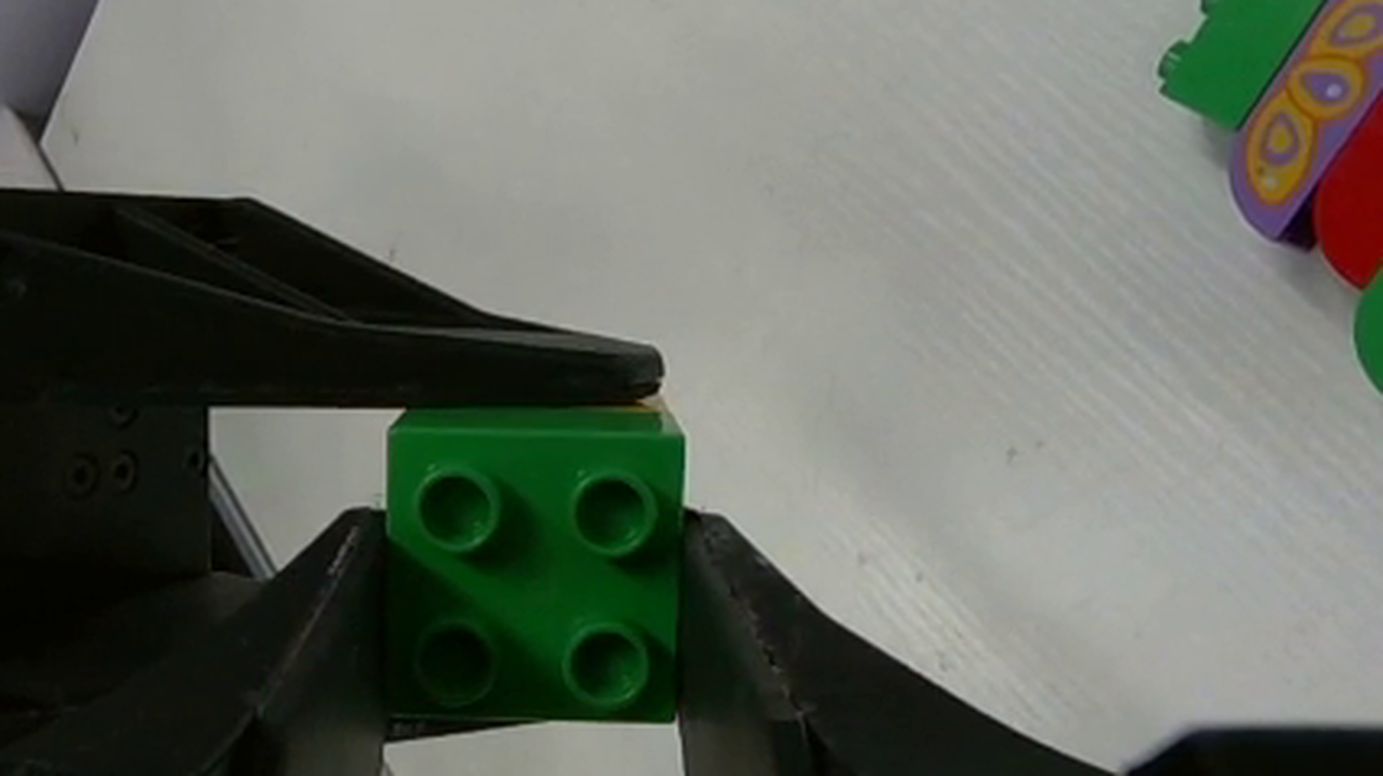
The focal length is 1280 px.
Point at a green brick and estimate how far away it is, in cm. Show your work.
Location: (1219, 69)
Edge pixels: (1206, 18), (1279, 67)
Size in the image = √((1279 - 1206)² + (67 - 18)²) = 88 px
Actual size ≈ 1.8 cm
Distance from the camera = focal length × actual size / size in the image = 1280 × 1.8 / 88 = 26.2 cm
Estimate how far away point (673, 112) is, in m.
0.41
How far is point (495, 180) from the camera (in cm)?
46.2
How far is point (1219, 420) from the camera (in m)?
0.30
